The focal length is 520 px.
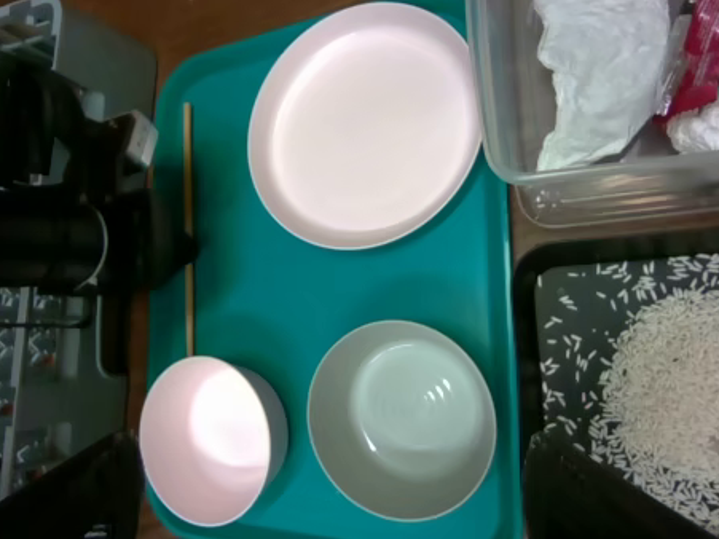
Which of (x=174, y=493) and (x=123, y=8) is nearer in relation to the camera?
(x=174, y=493)

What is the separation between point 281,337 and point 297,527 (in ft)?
0.466

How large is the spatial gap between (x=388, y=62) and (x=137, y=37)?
287 millimetres

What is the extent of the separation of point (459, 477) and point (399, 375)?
0.248 feet

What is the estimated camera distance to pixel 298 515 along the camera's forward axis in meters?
0.385

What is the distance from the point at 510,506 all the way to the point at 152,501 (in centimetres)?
29.1

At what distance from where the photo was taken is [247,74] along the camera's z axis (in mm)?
448

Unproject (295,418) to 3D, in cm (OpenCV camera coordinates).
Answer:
(-4.9, 11.4, 39.5)

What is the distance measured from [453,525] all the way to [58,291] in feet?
0.975

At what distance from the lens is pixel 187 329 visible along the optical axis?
442 mm

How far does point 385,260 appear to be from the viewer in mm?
381

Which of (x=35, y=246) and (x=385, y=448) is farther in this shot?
(x=385, y=448)

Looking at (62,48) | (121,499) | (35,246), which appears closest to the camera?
(121,499)

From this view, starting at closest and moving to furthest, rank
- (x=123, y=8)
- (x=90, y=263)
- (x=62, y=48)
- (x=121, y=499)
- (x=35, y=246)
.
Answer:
(x=121, y=499), (x=35, y=246), (x=90, y=263), (x=62, y=48), (x=123, y=8)

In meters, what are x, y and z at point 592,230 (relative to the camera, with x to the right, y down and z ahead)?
(0.144, -0.024, 0.330)

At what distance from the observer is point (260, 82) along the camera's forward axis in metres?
0.442

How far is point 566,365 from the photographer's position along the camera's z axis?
1.074 ft

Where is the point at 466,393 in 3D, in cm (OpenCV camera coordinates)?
(7.0, 8.2, 34.6)

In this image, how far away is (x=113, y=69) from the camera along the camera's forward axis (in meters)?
0.451

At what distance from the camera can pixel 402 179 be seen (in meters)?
0.379

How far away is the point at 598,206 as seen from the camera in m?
0.325

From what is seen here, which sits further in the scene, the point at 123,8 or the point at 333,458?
the point at 123,8

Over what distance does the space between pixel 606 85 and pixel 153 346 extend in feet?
1.303
